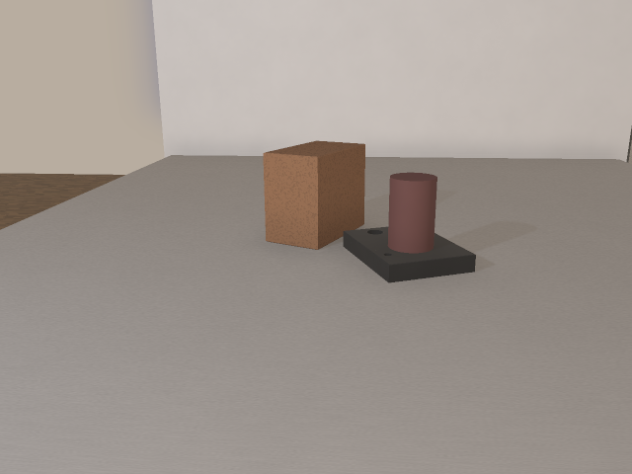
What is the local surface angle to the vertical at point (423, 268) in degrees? 0
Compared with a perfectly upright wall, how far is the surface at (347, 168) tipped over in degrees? 0
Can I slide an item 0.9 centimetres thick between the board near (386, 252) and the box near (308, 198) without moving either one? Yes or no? Yes
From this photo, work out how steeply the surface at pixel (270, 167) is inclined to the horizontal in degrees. 90
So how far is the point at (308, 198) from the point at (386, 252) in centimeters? 8.6
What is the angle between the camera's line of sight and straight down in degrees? 74
